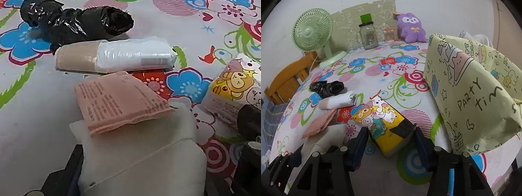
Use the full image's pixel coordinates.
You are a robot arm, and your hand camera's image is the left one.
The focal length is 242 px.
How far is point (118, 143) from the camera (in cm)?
10.5
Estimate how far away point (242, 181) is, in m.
0.076
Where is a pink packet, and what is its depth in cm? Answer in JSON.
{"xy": [120, 106], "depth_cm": 11.6}
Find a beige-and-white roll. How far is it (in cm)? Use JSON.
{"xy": [116, 59], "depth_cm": 18.7}
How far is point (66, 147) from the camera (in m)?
0.146
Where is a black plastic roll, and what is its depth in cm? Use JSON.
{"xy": [77, 23], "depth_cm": 20.3}
